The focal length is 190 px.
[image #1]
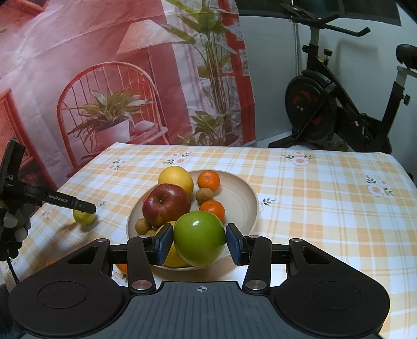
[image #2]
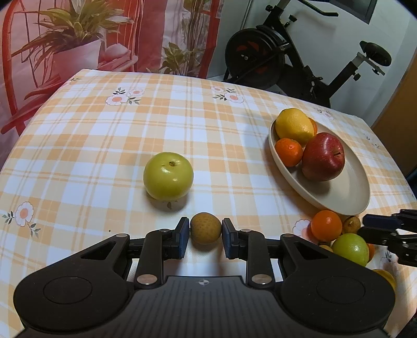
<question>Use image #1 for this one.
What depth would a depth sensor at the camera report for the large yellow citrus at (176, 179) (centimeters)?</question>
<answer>30 centimeters</answer>
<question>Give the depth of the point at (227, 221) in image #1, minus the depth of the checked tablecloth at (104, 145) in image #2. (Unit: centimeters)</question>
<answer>5 centimeters</answer>
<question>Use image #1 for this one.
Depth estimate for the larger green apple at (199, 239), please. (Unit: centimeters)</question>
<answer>12 centimeters</answer>
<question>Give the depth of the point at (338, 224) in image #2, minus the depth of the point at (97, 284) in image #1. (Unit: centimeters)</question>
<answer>12 centimeters</answer>
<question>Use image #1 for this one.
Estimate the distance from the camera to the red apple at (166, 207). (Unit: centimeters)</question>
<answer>25 centimeters</answer>
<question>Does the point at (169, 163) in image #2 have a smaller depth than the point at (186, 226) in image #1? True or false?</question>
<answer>false</answer>
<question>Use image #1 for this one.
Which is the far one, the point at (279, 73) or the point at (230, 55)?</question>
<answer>the point at (279, 73)</answer>
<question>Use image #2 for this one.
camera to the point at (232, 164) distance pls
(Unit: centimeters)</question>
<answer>24 centimeters</answer>
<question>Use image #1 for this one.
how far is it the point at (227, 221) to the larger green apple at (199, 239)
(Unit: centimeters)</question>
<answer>16 centimeters</answer>
